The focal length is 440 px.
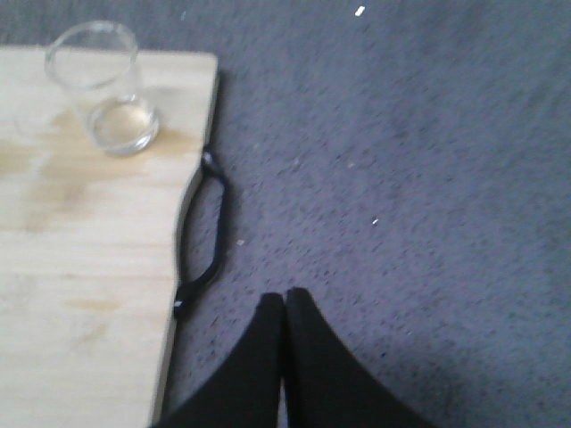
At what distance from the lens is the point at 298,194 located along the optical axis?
0.296 metres

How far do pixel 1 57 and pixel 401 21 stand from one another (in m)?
0.327

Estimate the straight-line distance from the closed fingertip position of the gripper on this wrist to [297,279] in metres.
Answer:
0.147

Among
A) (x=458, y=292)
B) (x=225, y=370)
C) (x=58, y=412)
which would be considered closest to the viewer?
(x=225, y=370)

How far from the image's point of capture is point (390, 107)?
0.339 metres

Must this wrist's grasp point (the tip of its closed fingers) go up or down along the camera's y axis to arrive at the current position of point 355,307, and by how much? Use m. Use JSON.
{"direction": "down", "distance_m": 0.028}

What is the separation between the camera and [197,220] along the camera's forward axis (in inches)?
11.17

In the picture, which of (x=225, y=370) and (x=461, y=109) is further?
(x=461, y=109)

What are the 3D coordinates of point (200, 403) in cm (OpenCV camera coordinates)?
(-1.3, 3.0, 6.7)

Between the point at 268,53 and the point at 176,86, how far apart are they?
0.091 meters

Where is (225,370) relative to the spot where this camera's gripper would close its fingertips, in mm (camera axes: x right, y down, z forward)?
(-12, -3, -40)

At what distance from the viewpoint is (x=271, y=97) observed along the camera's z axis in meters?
0.344

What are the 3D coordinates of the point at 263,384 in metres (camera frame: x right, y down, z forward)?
(-0.004, 0.030, 0.072)

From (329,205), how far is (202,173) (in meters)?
0.088

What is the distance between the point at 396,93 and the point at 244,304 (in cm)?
20.6

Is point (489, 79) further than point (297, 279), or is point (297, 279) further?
point (489, 79)

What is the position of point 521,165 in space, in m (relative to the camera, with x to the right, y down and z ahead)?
(0.164, -0.028, 0.310)

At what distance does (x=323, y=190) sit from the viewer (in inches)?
11.72

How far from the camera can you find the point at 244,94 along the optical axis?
13.60 inches

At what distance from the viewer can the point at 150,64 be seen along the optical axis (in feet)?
1.095

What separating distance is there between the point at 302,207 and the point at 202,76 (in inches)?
5.05

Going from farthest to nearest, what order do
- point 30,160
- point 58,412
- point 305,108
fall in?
1. point 305,108
2. point 30,160
3. point 58,412

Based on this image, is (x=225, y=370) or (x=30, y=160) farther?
(x=30, y=160)

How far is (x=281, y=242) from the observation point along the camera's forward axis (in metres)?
0.276

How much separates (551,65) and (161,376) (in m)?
0.374

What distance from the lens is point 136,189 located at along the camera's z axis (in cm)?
27.4

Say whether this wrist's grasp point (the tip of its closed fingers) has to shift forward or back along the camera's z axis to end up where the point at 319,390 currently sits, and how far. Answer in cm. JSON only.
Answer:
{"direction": "back", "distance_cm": 4.7}
